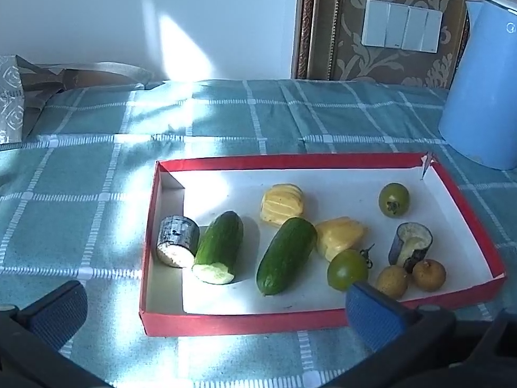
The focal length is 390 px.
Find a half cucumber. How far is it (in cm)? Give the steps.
Pixel: (220, 247)
Opposite edges: (200, 243), (239, 252)
Span in pixels = √((239 - 200)² + (252 - 243)²) = 40 px
True span ≈ 3.2 cm
Depth = focal length × true span / span in pixels = 390 × 3.2 / 40 = 31.2 cm
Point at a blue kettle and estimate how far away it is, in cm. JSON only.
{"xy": [504, 81], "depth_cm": 40.6}
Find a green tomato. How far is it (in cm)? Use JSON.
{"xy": [347, 269], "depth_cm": 29.5}
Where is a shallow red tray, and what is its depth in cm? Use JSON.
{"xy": [251, 321], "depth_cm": 26.4}
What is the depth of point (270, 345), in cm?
27.7
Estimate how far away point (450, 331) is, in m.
0.078
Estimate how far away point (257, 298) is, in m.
0.308
